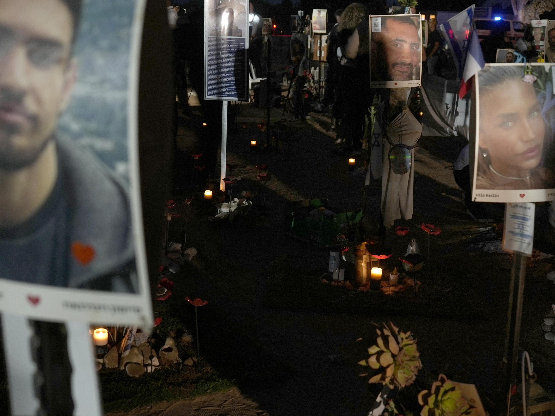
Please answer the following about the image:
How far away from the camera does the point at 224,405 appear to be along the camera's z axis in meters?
4.52

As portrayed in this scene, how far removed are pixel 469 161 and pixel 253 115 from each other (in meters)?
14.4

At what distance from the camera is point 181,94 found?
887 centimetres

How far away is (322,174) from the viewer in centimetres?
1135

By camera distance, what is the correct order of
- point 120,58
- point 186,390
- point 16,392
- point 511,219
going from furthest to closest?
point 186,390, point 511,219, point 16,392, point 120,58

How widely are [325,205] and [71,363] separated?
6.25 m

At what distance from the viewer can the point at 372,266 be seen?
254 inches

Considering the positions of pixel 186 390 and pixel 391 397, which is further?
pixel 186 390

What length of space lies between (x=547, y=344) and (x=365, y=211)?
259cm

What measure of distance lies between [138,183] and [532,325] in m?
4.93

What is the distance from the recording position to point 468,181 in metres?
5.24

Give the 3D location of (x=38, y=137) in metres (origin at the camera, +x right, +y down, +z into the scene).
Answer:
(-0.46, -0.14, 1.46)

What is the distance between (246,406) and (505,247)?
6.03ft

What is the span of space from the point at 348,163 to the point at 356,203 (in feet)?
6.29

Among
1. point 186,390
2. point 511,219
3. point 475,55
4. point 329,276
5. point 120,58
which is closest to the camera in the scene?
point 120,58

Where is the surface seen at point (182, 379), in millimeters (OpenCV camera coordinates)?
(-592, 1074, 4783)

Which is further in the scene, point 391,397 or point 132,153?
point 391,397

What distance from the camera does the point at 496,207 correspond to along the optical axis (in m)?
7.21

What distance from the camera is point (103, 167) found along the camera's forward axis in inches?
56.2

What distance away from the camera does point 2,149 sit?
1481 millimetres

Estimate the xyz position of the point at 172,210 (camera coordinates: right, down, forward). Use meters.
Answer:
(-1.02, 0.02, 7.30)

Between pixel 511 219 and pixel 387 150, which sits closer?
pixel 511 219

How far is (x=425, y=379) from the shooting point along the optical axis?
390cm
